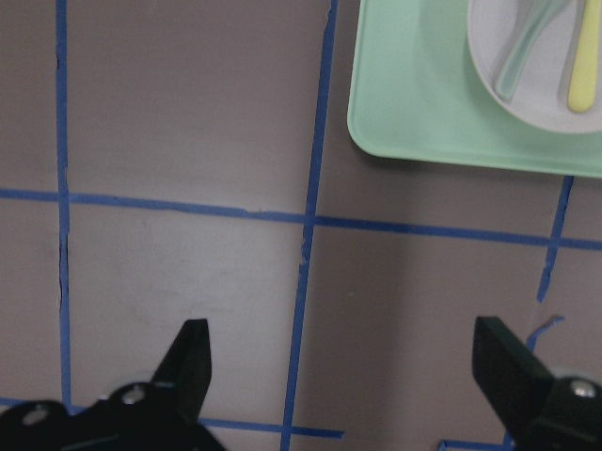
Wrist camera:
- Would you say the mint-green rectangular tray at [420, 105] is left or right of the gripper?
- right
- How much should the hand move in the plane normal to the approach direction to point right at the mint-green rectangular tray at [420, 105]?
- 3.3 in to the right, 3.7 in up
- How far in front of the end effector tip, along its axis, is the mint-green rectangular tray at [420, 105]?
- 10.3 in
